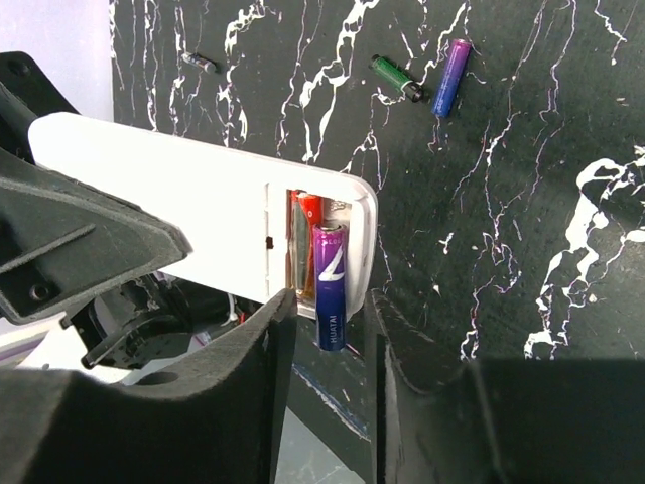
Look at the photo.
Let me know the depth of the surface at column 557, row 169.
226 mm
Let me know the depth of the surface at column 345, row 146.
328 mm
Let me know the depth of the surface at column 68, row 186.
160 mm
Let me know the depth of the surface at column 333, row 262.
139 mm
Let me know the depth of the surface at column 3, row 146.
189 mm
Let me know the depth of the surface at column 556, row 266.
237 mm
